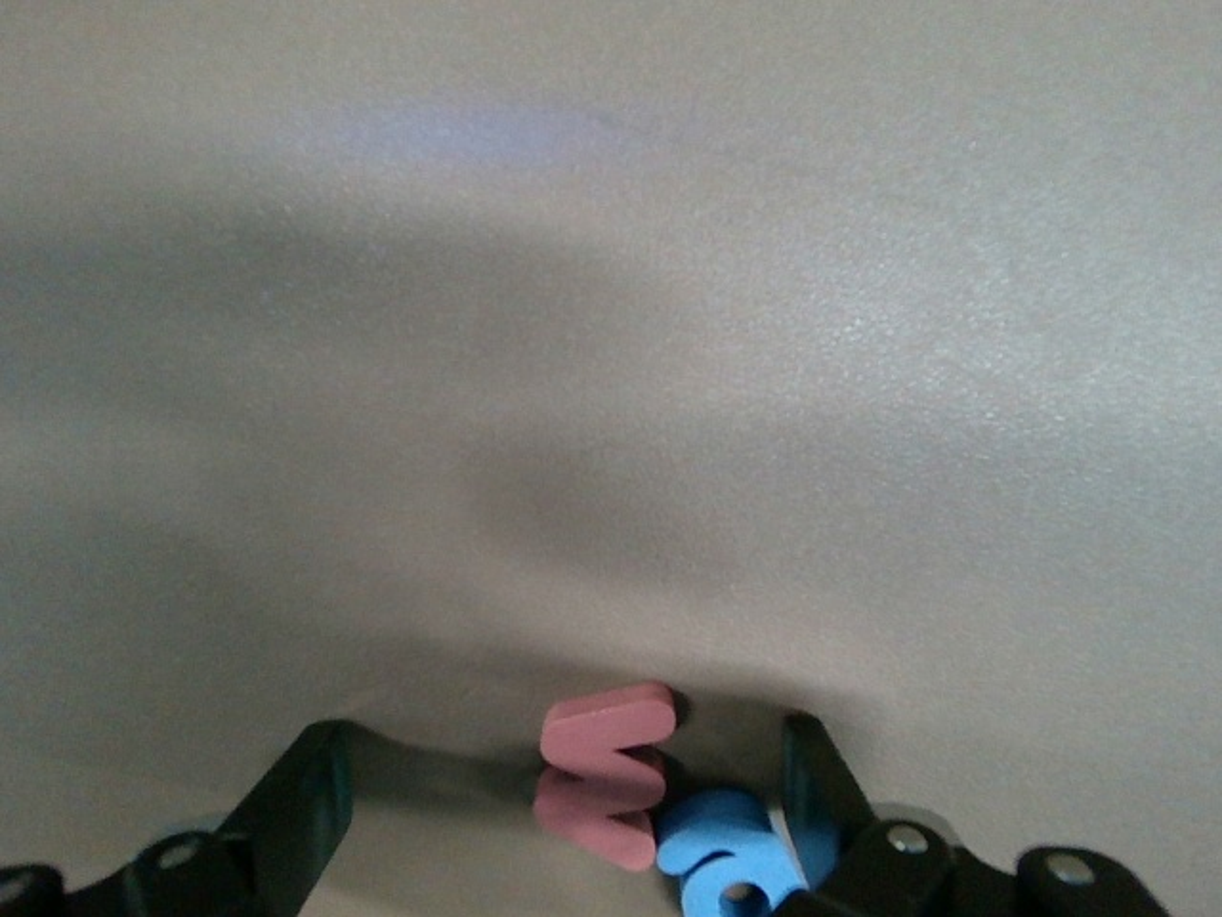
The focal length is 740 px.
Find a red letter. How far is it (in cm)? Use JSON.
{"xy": [610, 770], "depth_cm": 13.9}
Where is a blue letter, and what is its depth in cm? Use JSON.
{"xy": [734, 858], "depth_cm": 13.8}
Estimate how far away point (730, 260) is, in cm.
12.8
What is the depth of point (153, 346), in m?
0.131
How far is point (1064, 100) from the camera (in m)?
0.122
